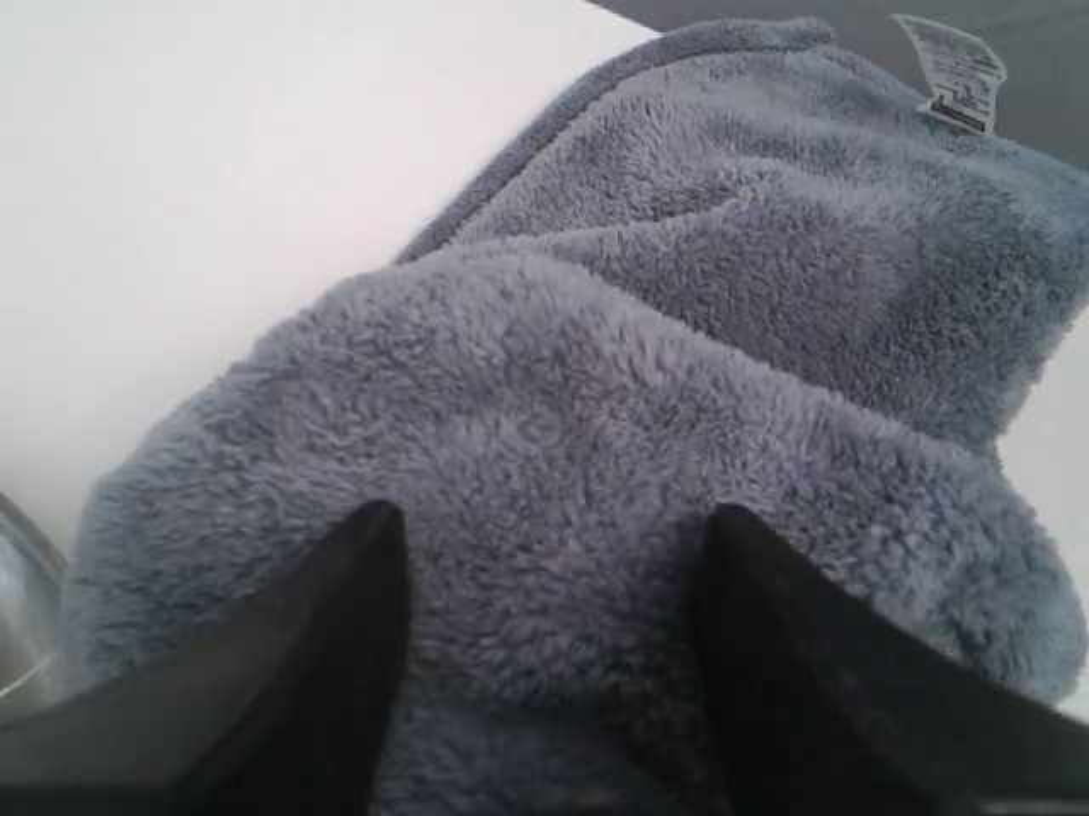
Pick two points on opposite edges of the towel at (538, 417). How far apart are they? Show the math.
True span ≈ 16.2 cm
Opposite edges: (167, 417), (1008, 417)
Span in pixels = 1008 − 167 = 841 px
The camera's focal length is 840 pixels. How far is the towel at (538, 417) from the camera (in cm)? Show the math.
Depth = focal length × true span / span in pixels = 840 × 16.2 / 841 = 16.2 cm
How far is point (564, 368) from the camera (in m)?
0.125
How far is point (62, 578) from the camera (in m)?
0.186
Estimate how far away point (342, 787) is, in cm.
9.1
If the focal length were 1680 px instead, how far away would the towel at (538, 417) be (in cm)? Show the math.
Depth = focal length × true span / span in pixels = 1680 × 16.2 / 841 = 32.4 cm
